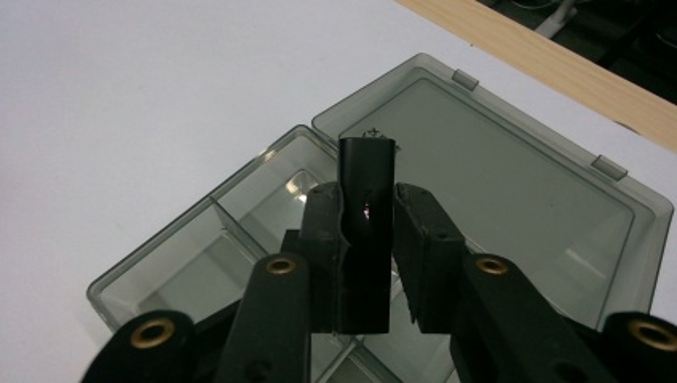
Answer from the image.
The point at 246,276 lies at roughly 0.192 m from the camera.
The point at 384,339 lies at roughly 0.181 m from the camera.
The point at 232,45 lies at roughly 0.283 m from the camera.
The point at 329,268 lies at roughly 0.071 m from the camera.
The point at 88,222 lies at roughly 0.201 m from the camera.
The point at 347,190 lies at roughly 0.090 m from the camera.
